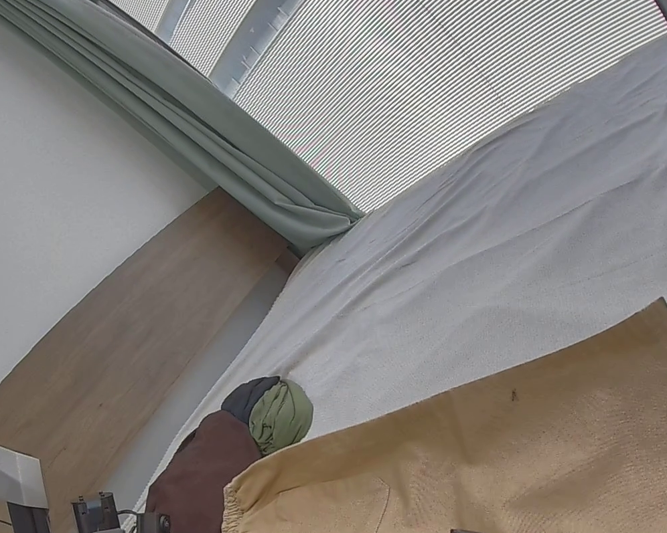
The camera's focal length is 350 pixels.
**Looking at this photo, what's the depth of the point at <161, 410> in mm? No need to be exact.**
863 millimetres

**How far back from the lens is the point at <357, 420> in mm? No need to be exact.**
386 millimetres

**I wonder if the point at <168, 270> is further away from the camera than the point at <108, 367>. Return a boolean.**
true

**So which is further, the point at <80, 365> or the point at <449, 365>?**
the point at <80, 365>

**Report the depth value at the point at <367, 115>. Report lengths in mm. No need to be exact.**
1199 millimetres

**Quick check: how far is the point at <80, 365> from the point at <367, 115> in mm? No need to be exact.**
1199 millimetres

